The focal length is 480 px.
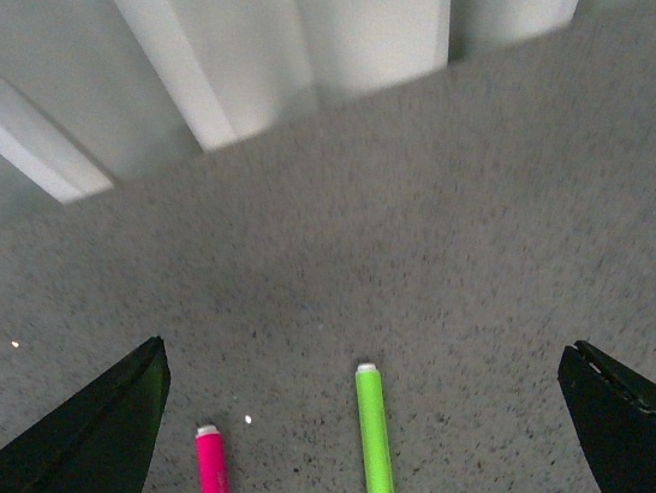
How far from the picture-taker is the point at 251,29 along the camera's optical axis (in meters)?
0.340

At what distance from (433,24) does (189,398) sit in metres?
0.321

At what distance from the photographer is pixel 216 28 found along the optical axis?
310 mm

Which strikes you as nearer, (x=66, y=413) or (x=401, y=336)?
(x=66, y=413)

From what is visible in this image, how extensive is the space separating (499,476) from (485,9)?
34.6 centimetres

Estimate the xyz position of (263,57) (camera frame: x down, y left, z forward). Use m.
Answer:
(-0.145, 0.049, 0.363)

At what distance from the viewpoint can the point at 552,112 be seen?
40.1 centimetres

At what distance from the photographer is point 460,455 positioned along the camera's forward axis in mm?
290

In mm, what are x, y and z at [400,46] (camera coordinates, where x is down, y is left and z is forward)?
(-154, -56, 368)

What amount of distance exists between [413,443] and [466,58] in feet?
1.087

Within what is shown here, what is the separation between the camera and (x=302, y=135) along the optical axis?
1.439ft

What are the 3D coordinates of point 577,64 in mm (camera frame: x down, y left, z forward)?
(-159, -217, 419)

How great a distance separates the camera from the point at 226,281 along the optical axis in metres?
0.375

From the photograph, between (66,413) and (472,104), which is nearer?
(66,413)

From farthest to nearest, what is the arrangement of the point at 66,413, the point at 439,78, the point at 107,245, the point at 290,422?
the point at 439,78, the point at 107,245, the point at 290,422, the point at 66,413

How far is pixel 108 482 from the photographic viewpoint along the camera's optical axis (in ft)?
0.252

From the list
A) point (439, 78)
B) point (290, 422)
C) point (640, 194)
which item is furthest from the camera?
point (439, 78)

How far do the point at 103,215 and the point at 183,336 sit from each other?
15.1cm

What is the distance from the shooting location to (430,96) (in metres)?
0.431

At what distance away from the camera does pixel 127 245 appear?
40.7 centimetres

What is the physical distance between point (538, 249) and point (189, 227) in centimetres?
27.7

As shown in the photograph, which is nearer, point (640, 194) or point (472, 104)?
point (640, 194)

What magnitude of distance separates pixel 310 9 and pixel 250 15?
49 millimetres
